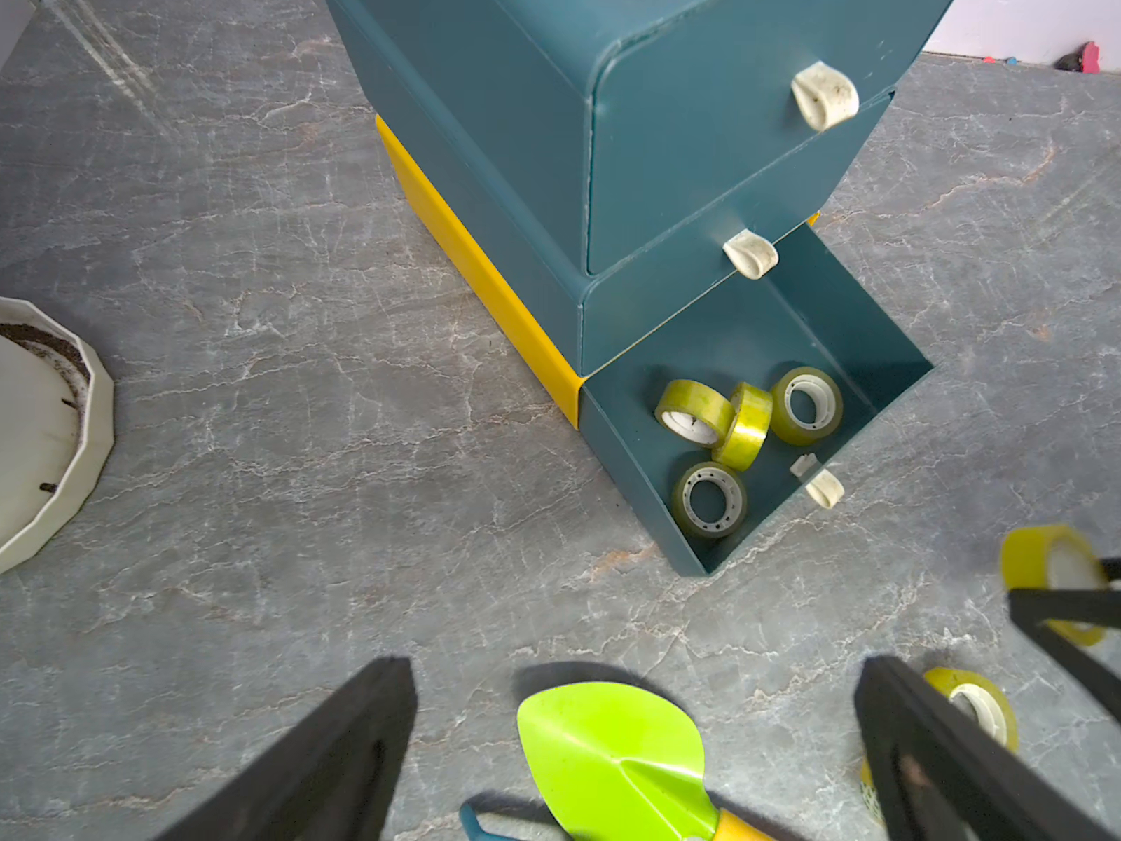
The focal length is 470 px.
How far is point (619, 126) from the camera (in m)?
0.112
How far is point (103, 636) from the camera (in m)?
0.240
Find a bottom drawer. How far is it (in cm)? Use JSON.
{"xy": [800, 317], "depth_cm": 34.5}
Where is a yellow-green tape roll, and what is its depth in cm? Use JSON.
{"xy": [754, 404], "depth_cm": 27.2}
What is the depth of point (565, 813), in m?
0.232
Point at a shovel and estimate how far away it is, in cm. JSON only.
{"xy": [614, 748], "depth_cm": 24.3}
